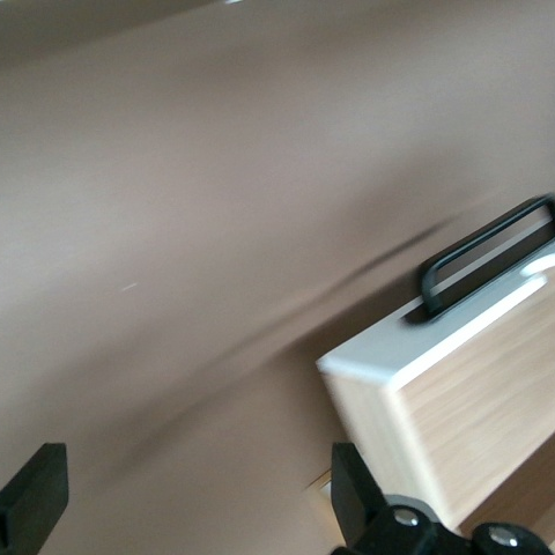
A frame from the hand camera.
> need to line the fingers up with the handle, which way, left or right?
Looks like right.
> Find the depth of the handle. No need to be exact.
Looks like 341 mm.
